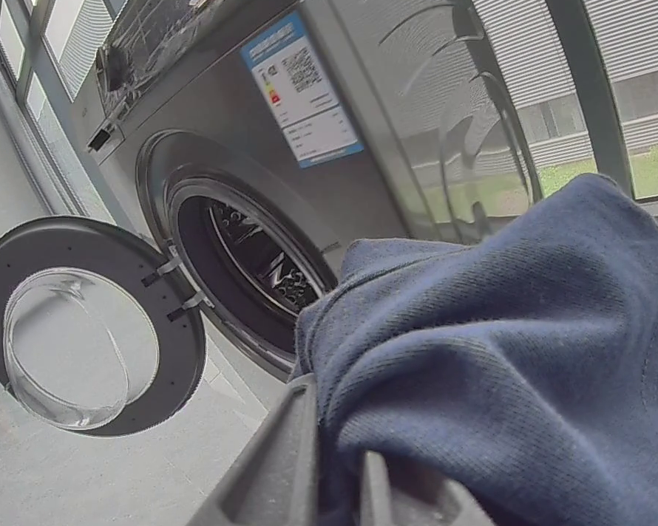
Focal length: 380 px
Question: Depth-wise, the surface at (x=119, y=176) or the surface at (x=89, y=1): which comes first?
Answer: surface at (x=119, y=176)

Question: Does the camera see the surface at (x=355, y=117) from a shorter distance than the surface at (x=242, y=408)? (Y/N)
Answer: Y

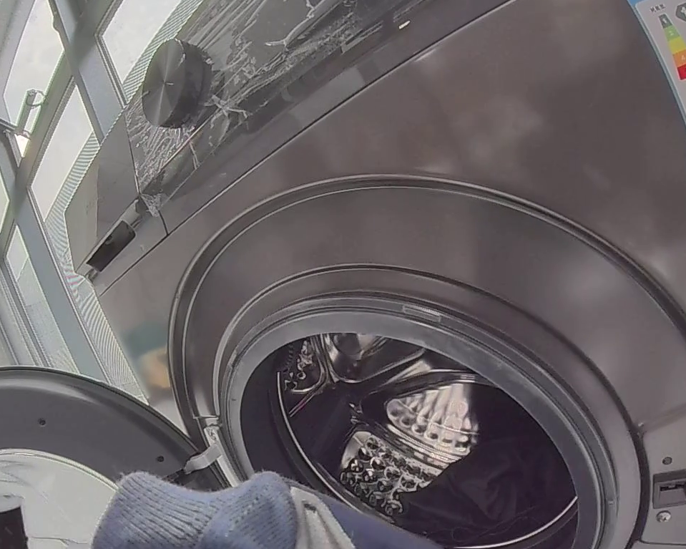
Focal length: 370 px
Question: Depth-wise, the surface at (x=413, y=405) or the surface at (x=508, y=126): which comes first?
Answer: surface at (x=508, y=126)

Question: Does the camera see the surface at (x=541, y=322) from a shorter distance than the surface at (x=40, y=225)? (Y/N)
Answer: Y

